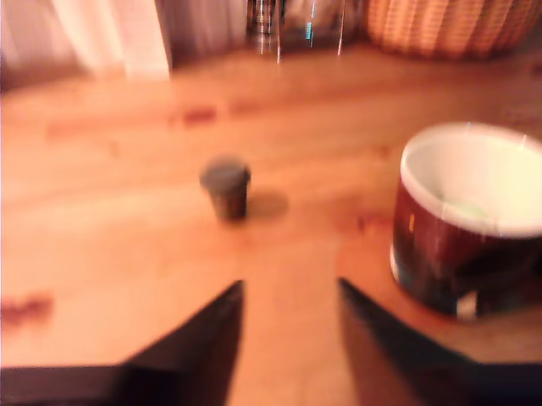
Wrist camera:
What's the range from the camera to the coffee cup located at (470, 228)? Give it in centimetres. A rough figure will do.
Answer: Close to 17 cm.
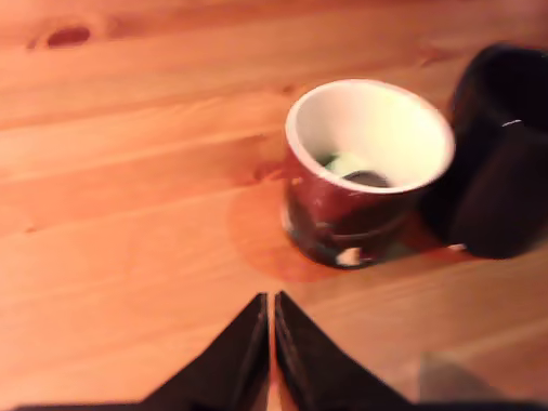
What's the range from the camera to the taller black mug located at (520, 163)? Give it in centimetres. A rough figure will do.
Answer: Close to 25 cm.
